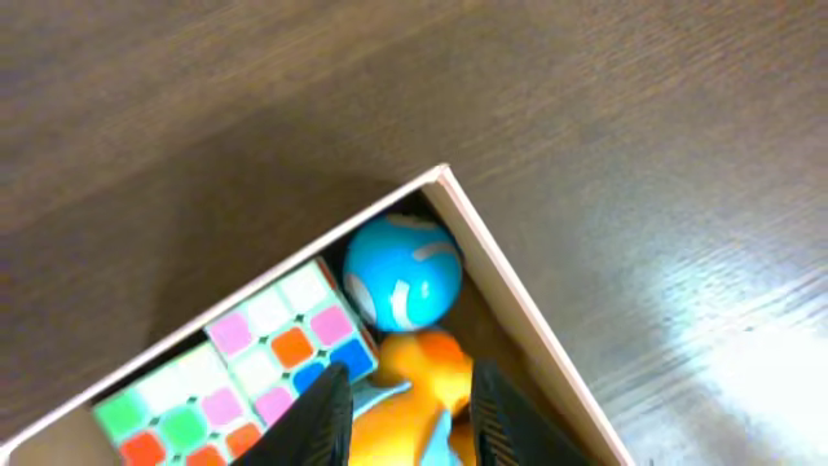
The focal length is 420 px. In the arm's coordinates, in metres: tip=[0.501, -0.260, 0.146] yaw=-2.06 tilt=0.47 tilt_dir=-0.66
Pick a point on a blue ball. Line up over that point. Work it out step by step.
Blue ball: at (404, 267)
Where the gripper would land: (394, 310)
Gap right in the picture ≈ 0.004 m
Gap up in the picture ≈ 0.019 m
Picture right, in the arm's axes = (cos(yaw), sin(yaw)) = (cos(-2.06), sin(-2.06)) = (-0.470, -0.883)
Picture up, in the arm's axes = (-sin(yaw), cos(yaw)) = (0.883, -0.470)
Move = gap right · picture right + gap up · picture up = 0.004 · (-0.470, -0.883) + 0.019 · (0.883, -0.470) = (0.015, -0.012) m
New position = tip + move = (0.501, -0.260) + (0.015, -0.012) = (0.516, -0.272) m
Length of the move = √(0.015² + (-0.012)²) = 0.019 m
Lined up before moving (within 0.02 m)? 0.019 < 0.02, so yes
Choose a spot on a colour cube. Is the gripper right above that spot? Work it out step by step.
Colour cube: at (291, 330)
Where the gripper would land: (394, 310)
Gap right in the picture ≈ -0.045 m
Gap up in the picture ≈ -0.009 m
Picture right, in the arm's axes = (cos(yaw), sin(yaw)) = (cos(-2.06), sin(-2.06)) = (-0.470, -0.883)
Picture up, in the arm's axes = (-sin(yaw), cos(yaw)) = (0.883, -0.470)
Move = gap right · picture right + gap up · picture up = -0.045 · (-0.470, -0.883) + (-0.009) · (0.883, -0.470) = (0.013, 0.044) m
New position = tip + move = (0.501, -0.260) + (0.013, 0.044) = (0.514, -0.216) m
Length of the move = √(0.013² + 0.044²) = 0.046 m
Lined up (within 0.02 m)? 0.046 ≥ 0.02, so no
